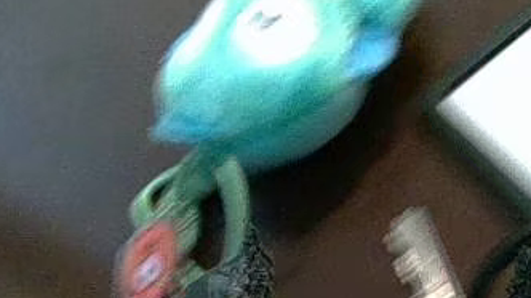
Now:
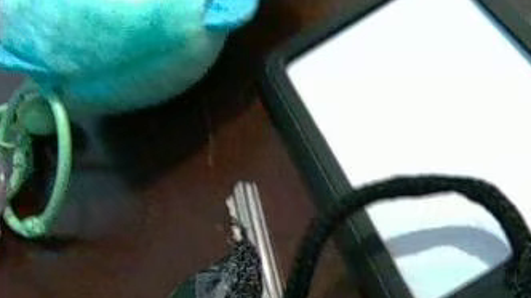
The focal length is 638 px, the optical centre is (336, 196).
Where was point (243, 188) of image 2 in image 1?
[408, 221]
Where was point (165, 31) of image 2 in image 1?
[314, 85]
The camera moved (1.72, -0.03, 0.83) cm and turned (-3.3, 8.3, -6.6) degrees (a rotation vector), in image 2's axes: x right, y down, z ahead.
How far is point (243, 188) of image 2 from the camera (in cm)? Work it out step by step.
Same point in image 1: (408, 221)
Lens distortion: small
With the camera's turn undone = (408, 221) rotated by (3.3, -8.3, 6.6) degrees = (314, 187)
Disparity in x = 314 - 243 = 71 px
Pixels from centre = 314 - 336 = -22 px
Depth = (focal length * move right - pixels from centre * move ahead) / disparity = (638 * 1.72 - (-22) * 0.83) / 71 = (1097.36 - (-18.26)) / 71 = 1115.62 / 71 = 15.7 cm
